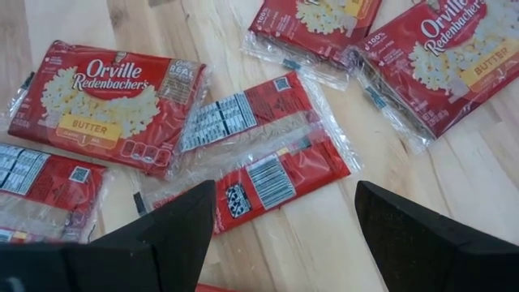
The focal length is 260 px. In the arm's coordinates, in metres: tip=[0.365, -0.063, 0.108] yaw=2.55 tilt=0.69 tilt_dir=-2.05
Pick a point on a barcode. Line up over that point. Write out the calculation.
Barcode: pixel (268, 173)
Going straight down, the gripper lands at: (286, 214)
Error right in the picture ≈ -0.014 m
Error up in the picture ≈ 0.032 m
Picture right, in the arm's axes = (cos(yaw), sin(yaw)) = (cos(2.55), sin(2.55)) = (-0.830, 0.558)
Picture up, in the arm's axes = (-sin(yaw), cos(yaw)) = (-0.558, -0.830)
Move = error right × picture right + error up × picture up = -0.014 × (-0.830, 0.558) + 0.032 × (-0.558, -0.830) = (-0.006, -0.034) m
Target = tip + move = (0.365, -0.063) + (-0.006, -0.034) = (0.359, -0.097) m
Length of the move = √((-0.006)² + (-0.034)²) = 0.035 m
Lined up before the move (within 0.02 m)? 0.035 ≥ 0.02, so no
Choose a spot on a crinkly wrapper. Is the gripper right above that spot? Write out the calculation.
Crinkly wrapper: pixel (105, 106)
Going straight down, the gripper lands at: (286, 214)
Error right in the picture ≈ -0.157 m
Error up in the picture ≈ 0.090 m
Picture right, in the arm's axes = (cos(yaw), sin(yaw)) = (cos(2.55), sin(2.55)) = (-0.830, 0.558)
Picture up, in the arm's axes = (-sin(yaw), cos(yaw)) = (-0.558, -0.830)
Move = error right × picture right + error up × picture up = -0.157 × (-0.830, 0.558) + 0.090 × (-0.558, -0.830) = (0.080, -0.162) m
Target = tip + move = (0.365, -0.063) + (0.080, -0.162) = (0.445, -0.225) m
Length of the move = √(0.080² + (-0.162)²) = 0.181 m
Lined up (within 0.02 m)? 0.181 ≥ 0.02, so no
